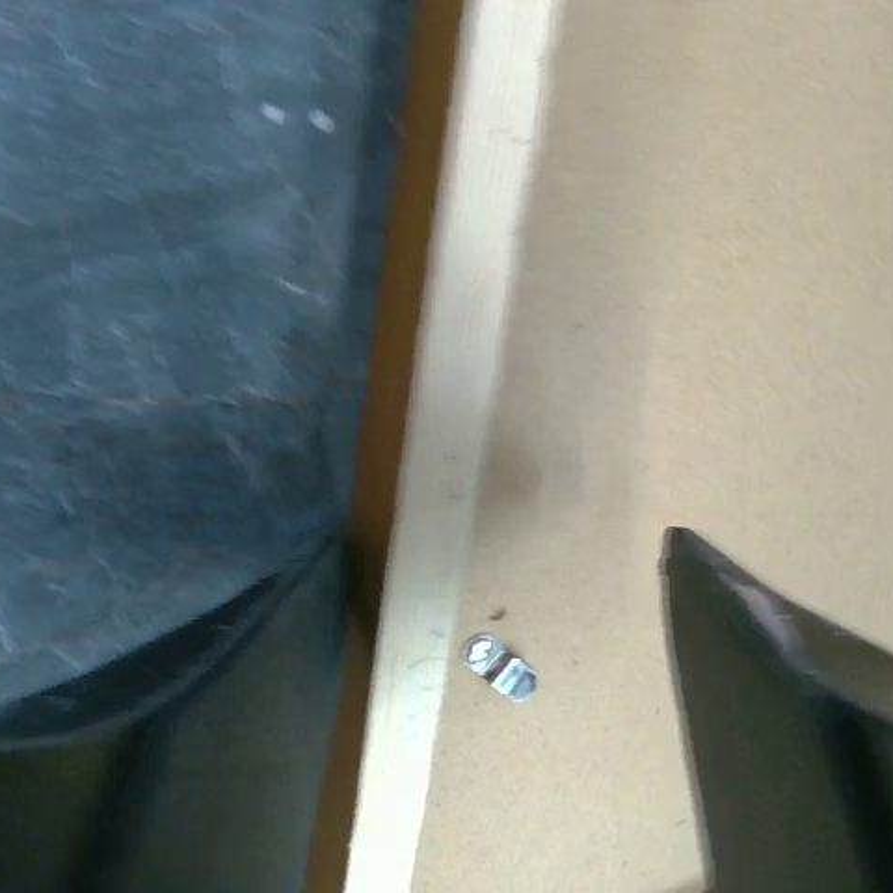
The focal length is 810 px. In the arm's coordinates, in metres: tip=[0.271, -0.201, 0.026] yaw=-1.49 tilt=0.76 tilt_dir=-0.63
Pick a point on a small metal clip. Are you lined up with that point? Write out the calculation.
Small metal clip: at (492, 661)
Going straight down, the gripper lands at: (478, 531)
Error right in the picture ≈ 0.004 m
Error up in the picture ≈ -0.032 m
Picture right, in the arm's axes = (cos(yaw), sin(yaw)) = (cos(-1.49), sin(-1.49)) = (0.081, -0.997)
Picture up, in the arm's axes = (-sin(yaw), cos(yaw)) = (0.997, 0.081)
Move = error right × picture right + error up × picture up = 0.004 × (0.081, -0.997) + (-0.032) × (0.997, 0.081) = (-0.032, -0.007) m
Goal = tip + move = (0.271, -0.201) + (-0.032, -0.007) = (0.239, -0.208) m
Distance to move = √((-0.032)² + (-0.007)²) = 0.033 m
Lined up (within 0.02 m)? 0.033 ≥ 0.02, so no
